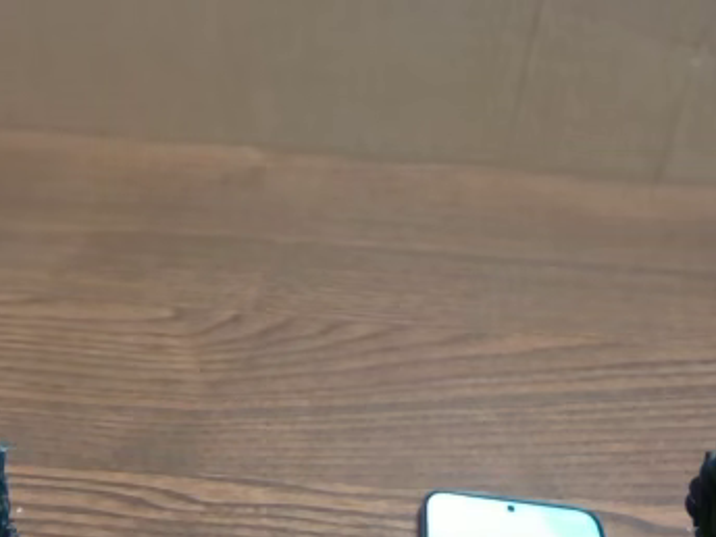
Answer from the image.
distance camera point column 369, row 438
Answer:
Estimated at 33.1 centimeters.
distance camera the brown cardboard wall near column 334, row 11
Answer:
Estimated at 56.1 centimeters.
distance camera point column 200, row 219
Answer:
Estimated at 49.1 centimeters.
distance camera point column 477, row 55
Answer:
Estimated at 58.1 centimeters.
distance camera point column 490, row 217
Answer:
Estimated at 53.9 centimeters.
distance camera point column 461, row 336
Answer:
Estimated at 40.6 centimeters.
